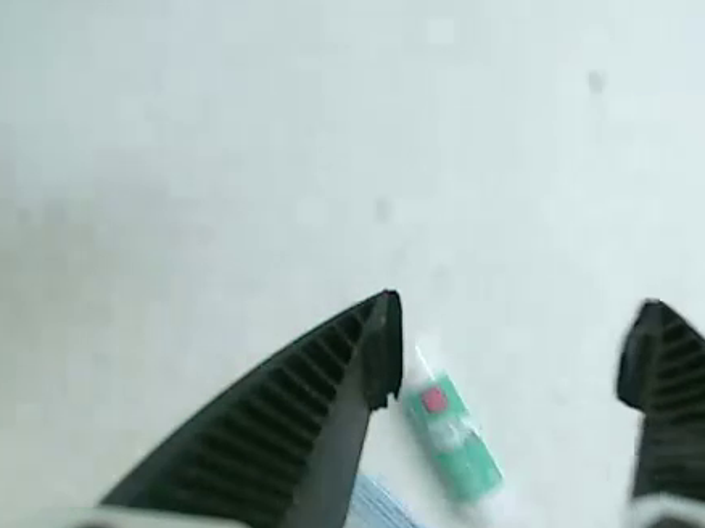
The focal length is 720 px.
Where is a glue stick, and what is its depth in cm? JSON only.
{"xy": [453, 448], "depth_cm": 28.1}
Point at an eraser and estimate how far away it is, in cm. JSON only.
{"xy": [388, 522], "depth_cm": 27.1}
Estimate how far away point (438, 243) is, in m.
0.324
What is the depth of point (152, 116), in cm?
32.2
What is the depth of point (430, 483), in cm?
29.0
